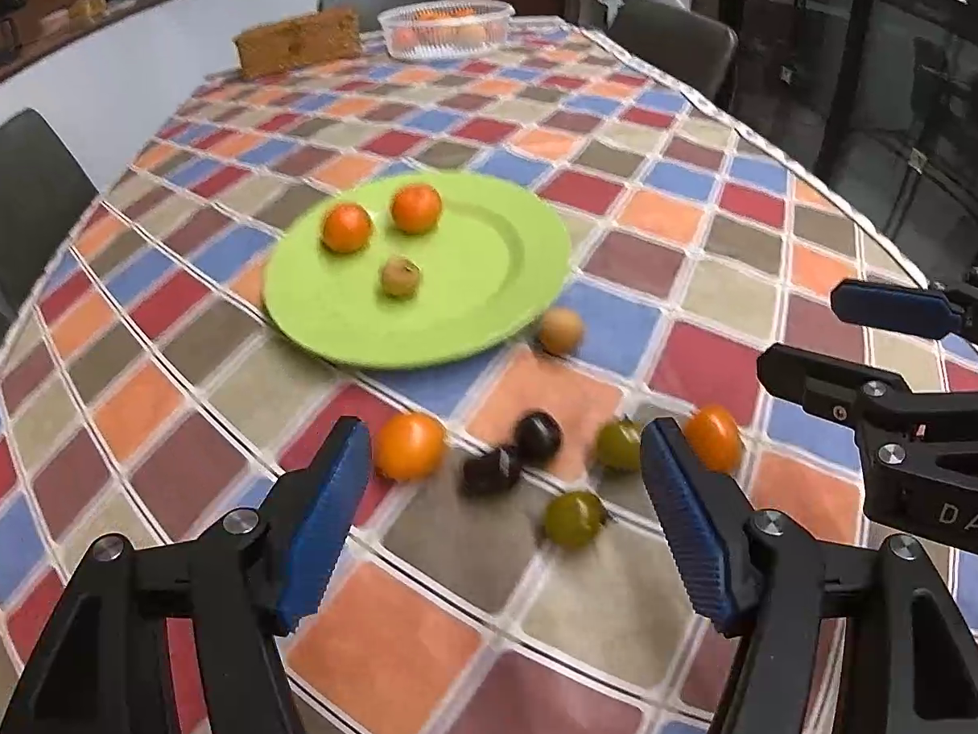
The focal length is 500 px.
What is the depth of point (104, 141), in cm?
104.1
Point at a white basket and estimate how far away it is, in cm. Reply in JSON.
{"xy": [472, 28], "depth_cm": 78.5}
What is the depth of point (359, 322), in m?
0.299
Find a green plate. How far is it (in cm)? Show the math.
Pixel: (495, 261)
Edges: (264, 291), (570, 248)
Apparent span = sqrt((570 - 264)^2 + (291 - 248)^2) = 309 px
Actual span: about 20.9 cm
Distance = focal length * actual span / apparent span = 500 * 20.9 / 309 = 33.8 cm
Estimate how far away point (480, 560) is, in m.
0.196
